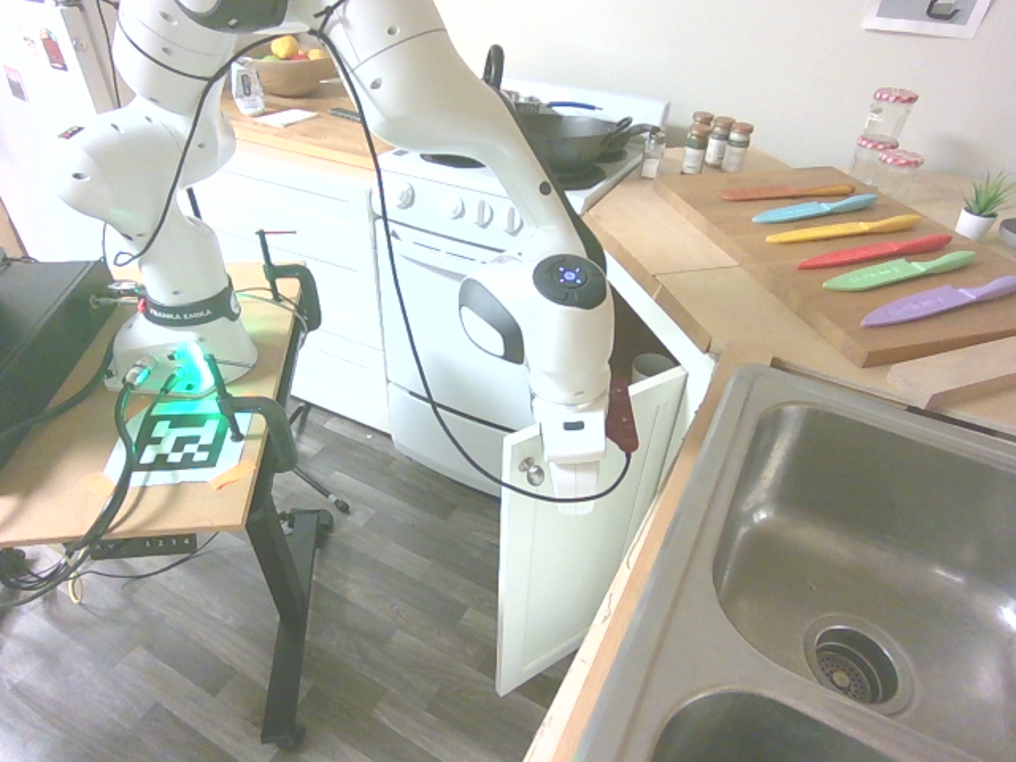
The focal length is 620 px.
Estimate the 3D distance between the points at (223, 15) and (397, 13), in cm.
15.0
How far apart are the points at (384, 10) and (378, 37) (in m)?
0.022
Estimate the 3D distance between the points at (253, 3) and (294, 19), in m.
0.047
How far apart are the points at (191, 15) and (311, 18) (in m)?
0.104
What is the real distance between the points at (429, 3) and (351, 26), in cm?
7.4
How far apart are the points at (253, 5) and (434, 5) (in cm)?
15.5
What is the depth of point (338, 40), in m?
0.553
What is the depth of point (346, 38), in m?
0.547
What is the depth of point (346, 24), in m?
0.541
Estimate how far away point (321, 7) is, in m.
0.548
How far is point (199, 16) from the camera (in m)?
0.545
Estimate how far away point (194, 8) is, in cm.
54.1
